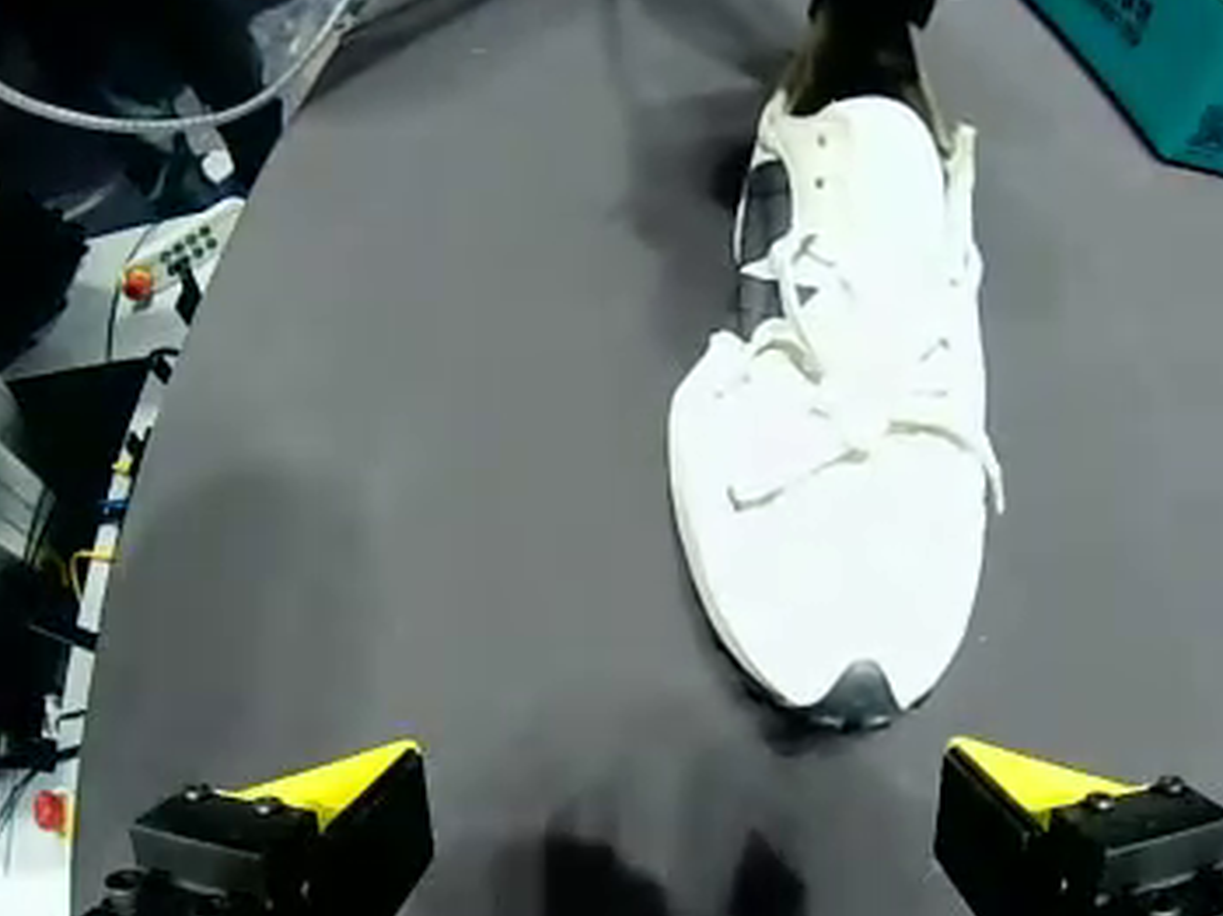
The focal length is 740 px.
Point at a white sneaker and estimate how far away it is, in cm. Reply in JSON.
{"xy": [833, 473], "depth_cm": 22.4}
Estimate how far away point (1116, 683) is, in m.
0.24
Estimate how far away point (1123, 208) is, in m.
0.39
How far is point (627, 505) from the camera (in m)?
0.28
